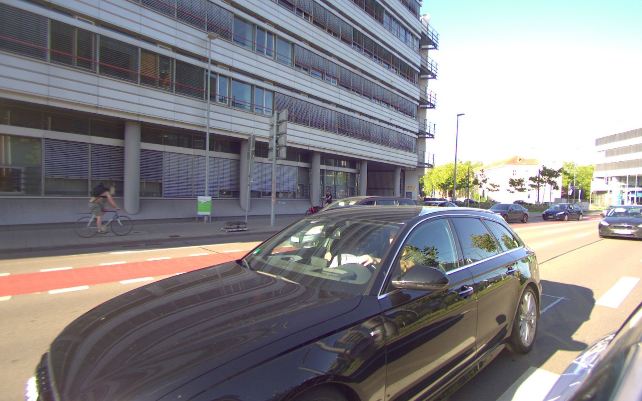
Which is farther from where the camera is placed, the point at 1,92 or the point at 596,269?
the point at 1,92

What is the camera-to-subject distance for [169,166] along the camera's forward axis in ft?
53.2

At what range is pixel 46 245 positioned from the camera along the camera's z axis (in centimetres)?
941

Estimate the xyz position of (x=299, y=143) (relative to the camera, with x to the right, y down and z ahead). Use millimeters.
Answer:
(-1105, -3275, 21166)

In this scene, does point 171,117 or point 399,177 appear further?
point 399,177

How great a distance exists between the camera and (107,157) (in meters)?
14.3

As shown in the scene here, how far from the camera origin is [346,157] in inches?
1059

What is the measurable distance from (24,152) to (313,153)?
15.2m

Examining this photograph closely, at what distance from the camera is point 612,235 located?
15048mm

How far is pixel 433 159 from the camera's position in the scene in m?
37.0

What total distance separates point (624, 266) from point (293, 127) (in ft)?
54.1

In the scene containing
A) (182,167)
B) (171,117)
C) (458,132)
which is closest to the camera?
(171,117)

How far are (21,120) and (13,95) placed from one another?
1387 millimetres

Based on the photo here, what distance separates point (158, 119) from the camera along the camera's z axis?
14.8 m

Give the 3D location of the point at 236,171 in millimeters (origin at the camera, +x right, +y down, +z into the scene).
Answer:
(-4598, -1405, 19054)

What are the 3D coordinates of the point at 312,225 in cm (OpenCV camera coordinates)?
(-4, 27, 327)

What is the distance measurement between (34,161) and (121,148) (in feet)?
9.86

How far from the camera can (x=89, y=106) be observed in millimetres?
12842

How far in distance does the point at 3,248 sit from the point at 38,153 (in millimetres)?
5588

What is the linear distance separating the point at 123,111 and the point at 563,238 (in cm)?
1857

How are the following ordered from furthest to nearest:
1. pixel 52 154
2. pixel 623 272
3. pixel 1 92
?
pixel 52 154 > pixel 1 92 > pixel 623 272

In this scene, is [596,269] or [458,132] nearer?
[596,269]

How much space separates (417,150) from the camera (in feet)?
123
